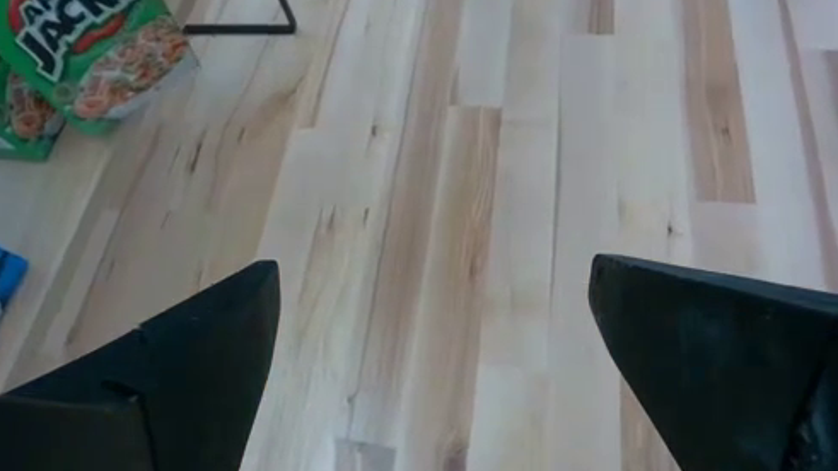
**With 9.4 centimetres more along my pointing direction, would I still be short of the green cereal box located at column 79, row 26? True or false?**
true

**Identify whether the green cereal box located at column 79, row 26 is left or right of the gripper in the image.**
left

**State the up/down offset of the green cereal box located at column 79, row 26 from the gripper's pointing line in the gripper's own frame.**
up 3.9 centimetres

